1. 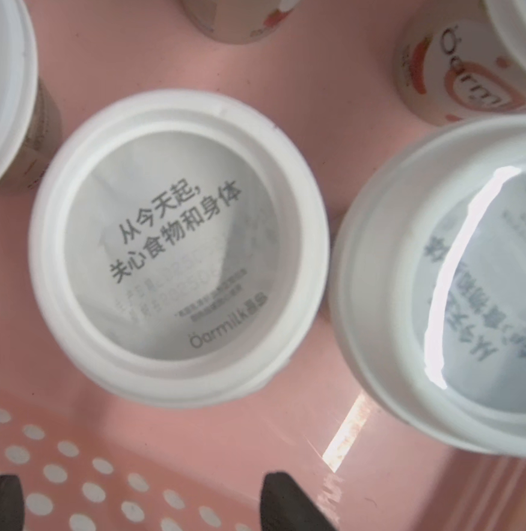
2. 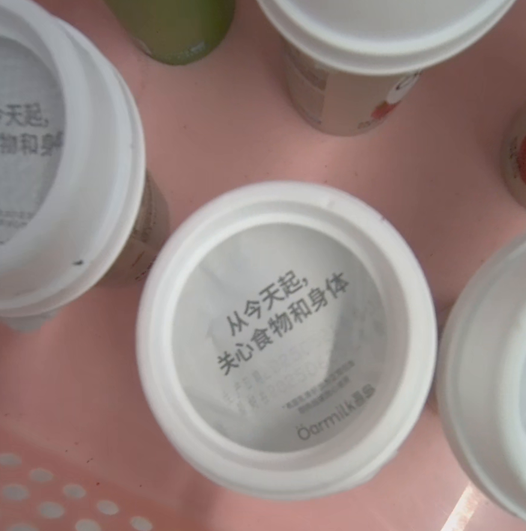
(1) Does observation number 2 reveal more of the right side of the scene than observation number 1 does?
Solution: no
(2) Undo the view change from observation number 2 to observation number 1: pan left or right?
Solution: left
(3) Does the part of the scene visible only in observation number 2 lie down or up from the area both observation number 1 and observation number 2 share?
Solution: up
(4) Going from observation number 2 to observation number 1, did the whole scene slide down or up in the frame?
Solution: up
